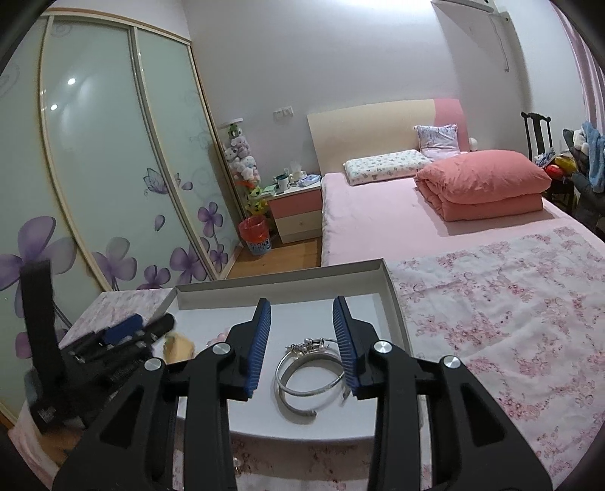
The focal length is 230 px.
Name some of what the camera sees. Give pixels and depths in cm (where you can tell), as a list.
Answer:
- floral pink cloth (511, 302)
- tray (393, 302): 22.5 cm
- silver bangles (306, 372)

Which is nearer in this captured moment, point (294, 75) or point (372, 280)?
point (372, 280)

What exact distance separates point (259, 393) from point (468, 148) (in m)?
2.40

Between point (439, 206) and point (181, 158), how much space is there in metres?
1.69

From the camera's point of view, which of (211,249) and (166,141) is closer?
(166,141)

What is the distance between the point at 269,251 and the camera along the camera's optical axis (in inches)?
80.36

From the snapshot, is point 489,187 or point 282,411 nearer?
point 282,411

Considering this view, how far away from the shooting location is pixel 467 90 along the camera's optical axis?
1.44 m

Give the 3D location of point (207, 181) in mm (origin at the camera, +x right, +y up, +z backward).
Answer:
(-793, 533, -1783)

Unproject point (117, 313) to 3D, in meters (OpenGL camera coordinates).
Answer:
(-0.401, -0.147, -0.372)

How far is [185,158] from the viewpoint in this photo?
1508 millimetres

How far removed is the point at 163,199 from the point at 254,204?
87.1 centimetres

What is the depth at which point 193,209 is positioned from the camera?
5.107 feet

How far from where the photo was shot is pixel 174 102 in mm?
1363

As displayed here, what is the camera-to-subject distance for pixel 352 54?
1496 millimetres

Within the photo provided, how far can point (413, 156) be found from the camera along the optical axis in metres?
1.58

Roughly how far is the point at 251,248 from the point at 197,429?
199.2cm

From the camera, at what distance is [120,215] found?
36.84 inches
